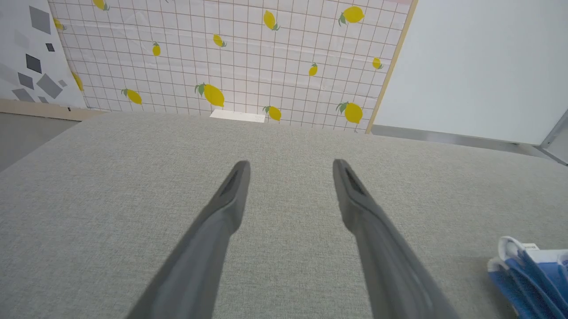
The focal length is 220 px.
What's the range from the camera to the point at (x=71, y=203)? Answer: 21.6 centimeters
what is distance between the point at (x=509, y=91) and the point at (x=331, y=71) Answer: 96.8 centimeters
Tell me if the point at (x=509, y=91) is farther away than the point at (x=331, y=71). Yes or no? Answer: yes
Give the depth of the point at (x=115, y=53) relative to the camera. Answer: 78.6 centimeters
